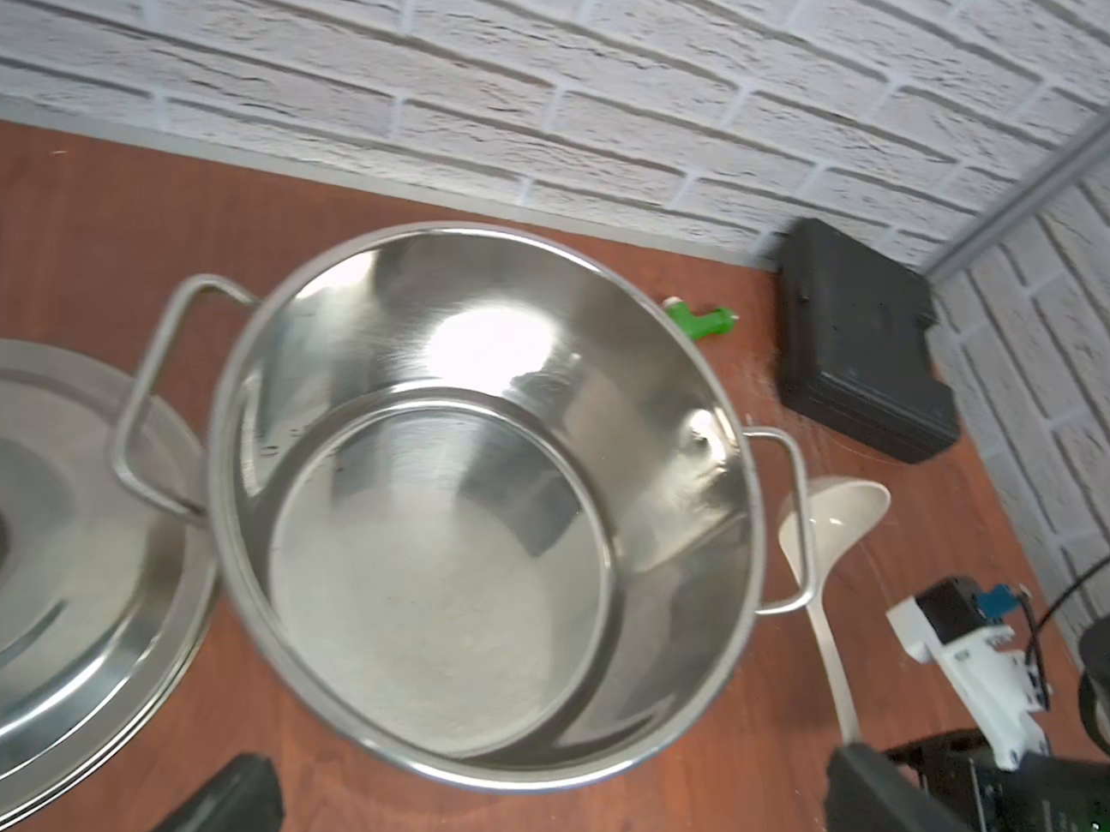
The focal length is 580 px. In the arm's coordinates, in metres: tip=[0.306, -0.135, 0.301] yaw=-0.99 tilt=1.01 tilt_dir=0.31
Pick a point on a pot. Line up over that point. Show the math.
Pot: pixel (480, 508)
Spot straight below the gripper: (421, 763)
Error right in the image ≈ 0.056 m
Error up in the image ≈ 0.153 m
Image right, in the arm's axes = (cos(yaw), sin(yaw)) = (cos(-0.99), sin(-0.99)) = (0.549, -0.836)
Image up, in the arm's axes = (-sin(yaw), cos(yaw)) = (0.836, 0.549)
Move = error right × image right + error up × image up = 0.056 × (0.549, -0.836) + 0.153 × (0.836, 0.549) = (0.159, 0.037) m
Target = tip + move = (0.306, -0.135) + (0.159, 0.037) = (0.465, -0.098) m
Distance to move = √(0.159² + 0.037²) = 0.163 m
Lined up before moving (within 0.02 m)? 0.163 ≥ 0.02, so no
